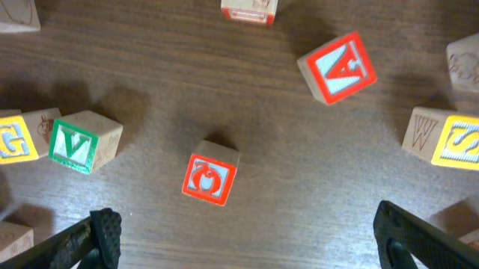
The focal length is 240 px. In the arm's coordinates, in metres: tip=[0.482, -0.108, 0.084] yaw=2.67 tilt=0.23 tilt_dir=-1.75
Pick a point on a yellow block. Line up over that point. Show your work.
Yellow block: at (17, 148)
Where the gripper would land: (246, 151)
Error right in the picture ≈ -0.154 m
Error up in the picture ≈ 0.008 m
Picture right, in the arm's axes = (cos(yaw), sin(yaw)) = (cos(2.67), sin(2.67)) = (-0.891, 0.454)
Picture up, in the arm's axes = (-sin(yaw), cos(yaw)) = (-0.454, -0.891)
Move = error right × picture right + error up × picture up = -0.154 × (-0.891, 0.454) + 0.008 × (-0.454, -0.891) = (0.134, -0.077) m
Target = tip + move = (0.482, -0.108) + (0.134, -0.077) = (0.616, -0.185) m
Length of the move = √(0.134² + (-0.077)²) = 0.155 m
Lined up to begin with (within 0.02 m)? 0.155 ≥ 0.02, so no
